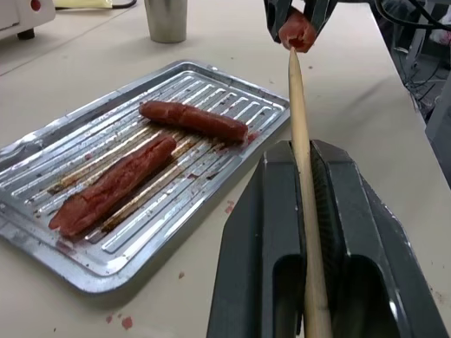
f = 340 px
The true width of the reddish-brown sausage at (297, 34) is 2 cm.
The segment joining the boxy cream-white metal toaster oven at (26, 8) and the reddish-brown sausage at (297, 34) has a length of 41 cm.
